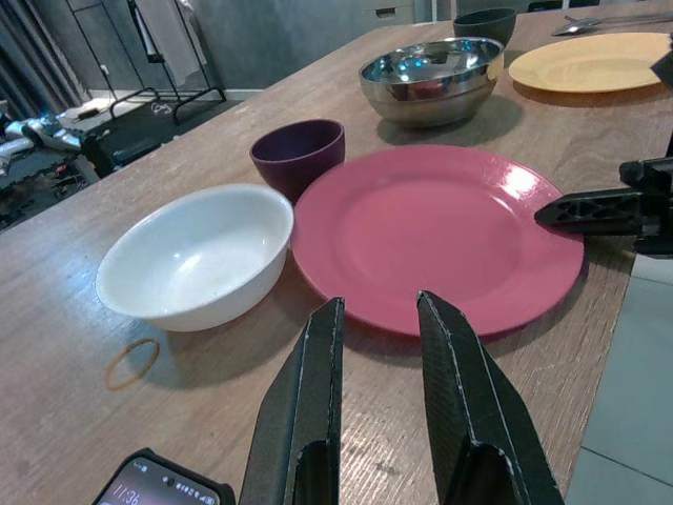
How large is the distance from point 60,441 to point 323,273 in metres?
0.195

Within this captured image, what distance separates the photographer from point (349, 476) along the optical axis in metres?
0.208

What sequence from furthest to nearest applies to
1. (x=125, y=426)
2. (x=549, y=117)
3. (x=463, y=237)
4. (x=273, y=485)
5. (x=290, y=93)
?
(x=290, y=93), (x=549, y=117), (x=463, y=237), (x=125, y=426), (x=273, y=485)

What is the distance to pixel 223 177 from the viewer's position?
1.736 feet

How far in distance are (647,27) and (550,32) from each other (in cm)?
14.6

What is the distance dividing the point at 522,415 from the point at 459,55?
55.8 centimetres

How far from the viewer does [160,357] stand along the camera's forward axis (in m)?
0.300

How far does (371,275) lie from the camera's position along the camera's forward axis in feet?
1.025

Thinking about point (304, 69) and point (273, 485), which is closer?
point (273, 485)

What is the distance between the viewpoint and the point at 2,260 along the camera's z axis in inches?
18.97

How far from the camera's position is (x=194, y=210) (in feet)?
1.256

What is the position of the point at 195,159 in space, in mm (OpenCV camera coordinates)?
(-205, -130, 604)

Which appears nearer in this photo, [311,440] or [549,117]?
[311,440]

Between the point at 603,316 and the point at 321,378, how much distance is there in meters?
0.240

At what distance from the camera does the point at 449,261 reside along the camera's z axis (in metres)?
0.309

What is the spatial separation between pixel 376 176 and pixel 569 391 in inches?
9.59

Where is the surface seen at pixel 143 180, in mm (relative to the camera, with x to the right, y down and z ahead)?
(-270, -97, 585)

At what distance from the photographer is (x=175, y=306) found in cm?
33.6

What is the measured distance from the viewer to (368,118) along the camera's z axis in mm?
568

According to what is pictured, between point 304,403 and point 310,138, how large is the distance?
0.408 m

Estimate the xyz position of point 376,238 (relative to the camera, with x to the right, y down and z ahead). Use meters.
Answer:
(0.030, -0.010, 0.342)

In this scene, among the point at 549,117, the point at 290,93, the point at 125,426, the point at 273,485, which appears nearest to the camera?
the point at 273,485

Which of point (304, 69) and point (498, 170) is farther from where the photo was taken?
point (304, 69)
